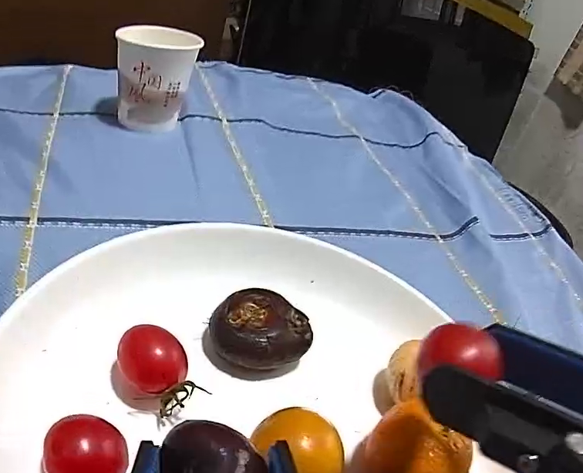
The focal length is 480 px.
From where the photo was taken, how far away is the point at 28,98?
0.388 meters

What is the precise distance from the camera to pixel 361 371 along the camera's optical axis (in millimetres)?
236

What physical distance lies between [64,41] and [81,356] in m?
1.076

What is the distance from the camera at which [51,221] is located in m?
0.266

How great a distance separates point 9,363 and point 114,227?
5.57 inches

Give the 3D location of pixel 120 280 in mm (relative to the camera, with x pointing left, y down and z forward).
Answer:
(78, 19, 206)

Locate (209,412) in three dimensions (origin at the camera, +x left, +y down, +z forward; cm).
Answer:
(3.4, 7.4, 18.8)

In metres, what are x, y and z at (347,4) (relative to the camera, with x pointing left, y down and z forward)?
(-0.167, -0.622, 1.151)

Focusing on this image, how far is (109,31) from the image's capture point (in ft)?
3.405

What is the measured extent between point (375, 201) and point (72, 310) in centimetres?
28.5

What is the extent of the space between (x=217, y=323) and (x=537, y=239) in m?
0.390

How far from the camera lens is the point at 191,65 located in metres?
0.375

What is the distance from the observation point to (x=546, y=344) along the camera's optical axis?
13.5 cm

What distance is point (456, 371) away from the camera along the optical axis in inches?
4.60

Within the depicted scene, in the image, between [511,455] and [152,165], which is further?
[152,165]

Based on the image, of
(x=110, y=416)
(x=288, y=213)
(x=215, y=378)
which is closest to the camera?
(x=110, y=416)

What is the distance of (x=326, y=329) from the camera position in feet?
0.811

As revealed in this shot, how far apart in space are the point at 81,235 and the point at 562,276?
42.6 cm

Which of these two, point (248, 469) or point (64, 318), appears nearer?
point (248, 469)

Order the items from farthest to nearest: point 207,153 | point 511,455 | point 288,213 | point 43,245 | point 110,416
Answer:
point 207,153, point 288,213, point 43,245, point 110,416, point 511,455

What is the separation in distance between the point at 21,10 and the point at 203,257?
3.444 feet

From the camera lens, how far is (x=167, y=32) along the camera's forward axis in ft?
1.280

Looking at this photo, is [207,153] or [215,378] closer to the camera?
[215,378]
